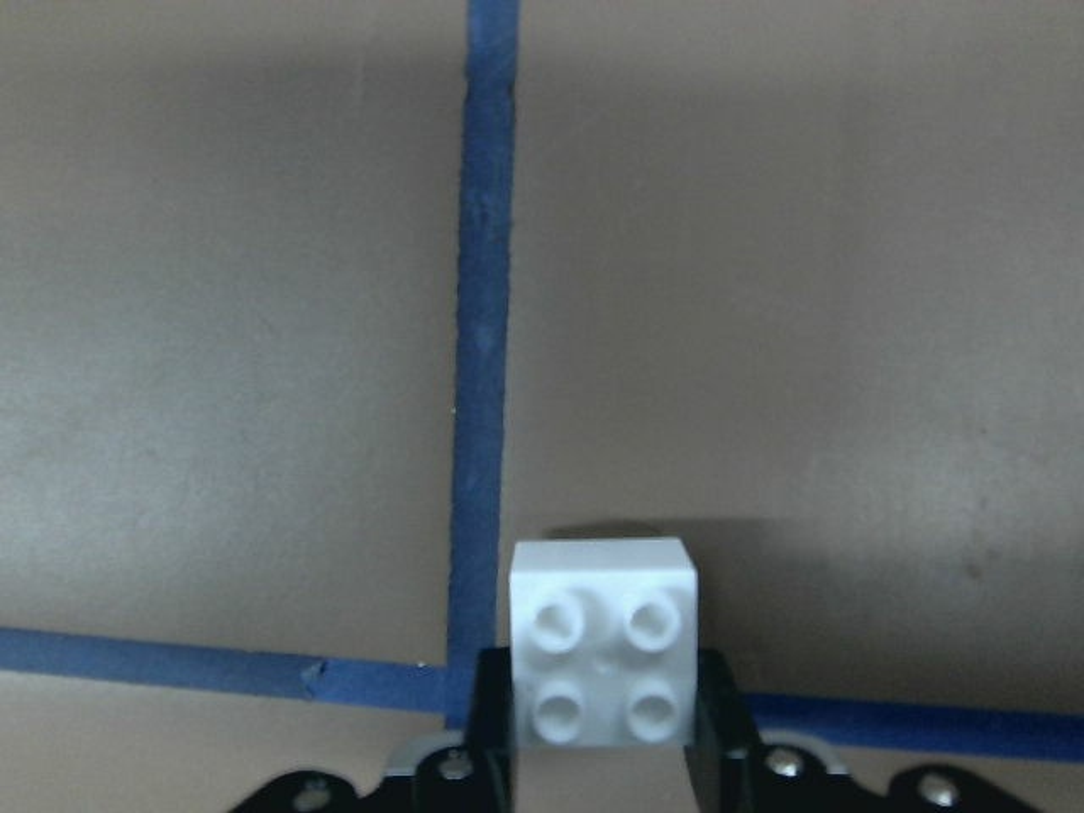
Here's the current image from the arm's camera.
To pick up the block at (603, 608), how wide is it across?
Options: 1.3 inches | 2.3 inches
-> 1.3 inches
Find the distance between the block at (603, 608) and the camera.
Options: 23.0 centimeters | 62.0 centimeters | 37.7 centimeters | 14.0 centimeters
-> 14.0 centimeters
